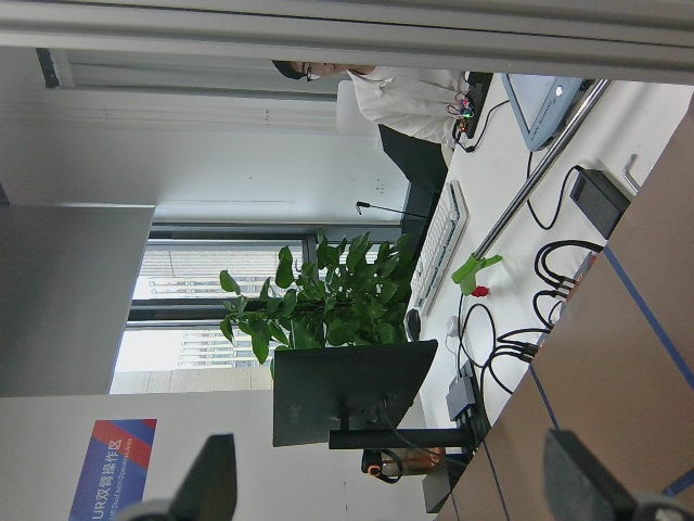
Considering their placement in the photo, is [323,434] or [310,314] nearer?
[323,434]

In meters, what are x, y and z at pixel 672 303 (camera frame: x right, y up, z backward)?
(0.308, -0.041, -0.479)

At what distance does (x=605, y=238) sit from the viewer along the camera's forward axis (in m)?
0.65

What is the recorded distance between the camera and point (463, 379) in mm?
1145

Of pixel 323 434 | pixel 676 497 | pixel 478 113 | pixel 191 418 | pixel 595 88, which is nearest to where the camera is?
pixel 676 497

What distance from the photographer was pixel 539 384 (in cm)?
72.2

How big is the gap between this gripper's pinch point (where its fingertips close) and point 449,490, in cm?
106.3

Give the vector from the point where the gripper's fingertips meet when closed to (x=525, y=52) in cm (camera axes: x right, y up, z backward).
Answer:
(12.0, 21.3, -21.6)

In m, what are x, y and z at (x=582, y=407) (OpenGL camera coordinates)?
(0.288, -0.181, -0.621)

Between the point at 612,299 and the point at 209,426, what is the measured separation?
90.59 inches

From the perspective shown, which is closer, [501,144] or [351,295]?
[501,144]

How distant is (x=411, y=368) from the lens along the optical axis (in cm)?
102.2

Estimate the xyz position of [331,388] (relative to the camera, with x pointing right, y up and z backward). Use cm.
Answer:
(-3.7, -26.2, -103.7)

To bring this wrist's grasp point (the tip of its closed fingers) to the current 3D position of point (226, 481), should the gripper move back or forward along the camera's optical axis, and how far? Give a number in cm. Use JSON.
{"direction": "back", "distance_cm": 2.5}

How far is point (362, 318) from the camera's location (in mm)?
3008

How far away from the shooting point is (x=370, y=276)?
3.06 m

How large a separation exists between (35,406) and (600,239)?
8.861 ft

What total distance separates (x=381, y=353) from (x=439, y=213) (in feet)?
1.59

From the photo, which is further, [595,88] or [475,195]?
[475,195]

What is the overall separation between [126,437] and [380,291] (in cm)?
155.7

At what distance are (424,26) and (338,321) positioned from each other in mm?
2674

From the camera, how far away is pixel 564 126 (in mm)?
775

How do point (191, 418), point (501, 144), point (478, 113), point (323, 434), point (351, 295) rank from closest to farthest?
point (501, 144)
point (478, 113)
point (323, 434)
point (191, 418)
point (351, 295)

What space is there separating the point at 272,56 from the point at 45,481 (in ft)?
8.28

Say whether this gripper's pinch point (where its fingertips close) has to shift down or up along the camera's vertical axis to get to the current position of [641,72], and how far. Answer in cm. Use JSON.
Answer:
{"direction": "up", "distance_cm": 20.6}

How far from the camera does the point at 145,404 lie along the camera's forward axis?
255.3 centimetres

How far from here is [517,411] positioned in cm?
78.4
